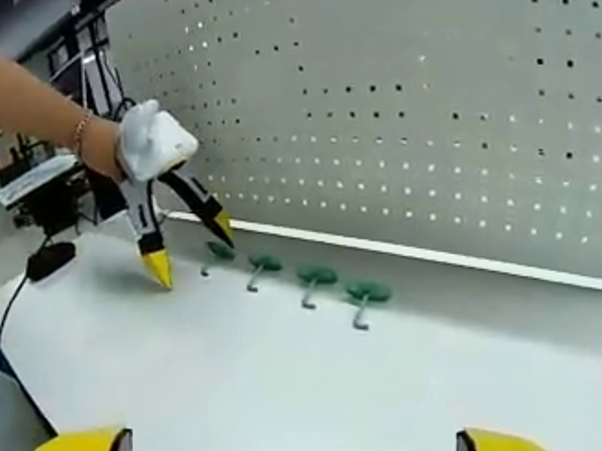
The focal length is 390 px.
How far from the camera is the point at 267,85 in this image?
0.41 m

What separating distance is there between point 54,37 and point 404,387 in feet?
3.00

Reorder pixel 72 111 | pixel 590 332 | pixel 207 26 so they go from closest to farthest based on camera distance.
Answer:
pixel 590 332
pixel 72 111
pixel 207 26

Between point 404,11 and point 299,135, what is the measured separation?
178 millimetres

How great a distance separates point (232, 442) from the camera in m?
0.23

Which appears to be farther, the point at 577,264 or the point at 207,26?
the point at 207,26

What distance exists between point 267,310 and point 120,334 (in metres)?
0.16

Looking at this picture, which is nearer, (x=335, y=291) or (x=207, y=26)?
(x=335, y=291)

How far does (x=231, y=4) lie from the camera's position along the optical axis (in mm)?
381

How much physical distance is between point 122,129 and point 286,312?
9.74 inches

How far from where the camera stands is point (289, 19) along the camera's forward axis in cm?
35.6

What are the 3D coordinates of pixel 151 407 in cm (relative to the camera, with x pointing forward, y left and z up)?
(27.1, 11.9, -14.5)

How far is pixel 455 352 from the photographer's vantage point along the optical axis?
0.905 ft

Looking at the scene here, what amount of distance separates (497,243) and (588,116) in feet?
0.50

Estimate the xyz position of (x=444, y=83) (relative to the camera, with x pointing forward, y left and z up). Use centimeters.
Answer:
(30.7, -12.5, 12.4)

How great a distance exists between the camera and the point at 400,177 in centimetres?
37.6

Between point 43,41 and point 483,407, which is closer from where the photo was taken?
point 483,407

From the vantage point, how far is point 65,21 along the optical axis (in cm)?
60.3

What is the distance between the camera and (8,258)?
269.6 centimetres

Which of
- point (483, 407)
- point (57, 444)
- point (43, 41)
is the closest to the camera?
point (57, 444)

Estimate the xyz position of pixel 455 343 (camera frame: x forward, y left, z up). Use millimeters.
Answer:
(284, -125, -92)

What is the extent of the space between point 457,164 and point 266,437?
0.28 meters

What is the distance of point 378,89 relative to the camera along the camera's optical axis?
0.34 metres
